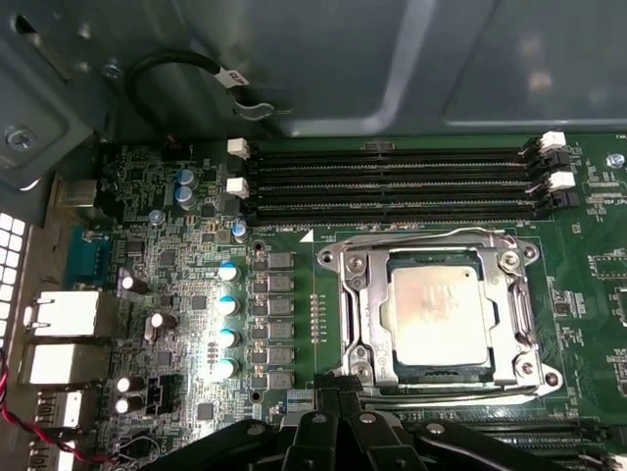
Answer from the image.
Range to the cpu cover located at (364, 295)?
17.0 centimeters
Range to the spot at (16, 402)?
13.9 centimeters
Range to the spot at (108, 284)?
17.8 centimeters
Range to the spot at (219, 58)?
15.1 centimeters
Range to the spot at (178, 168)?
19.5 centimeters
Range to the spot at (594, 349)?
16.8 centimeters
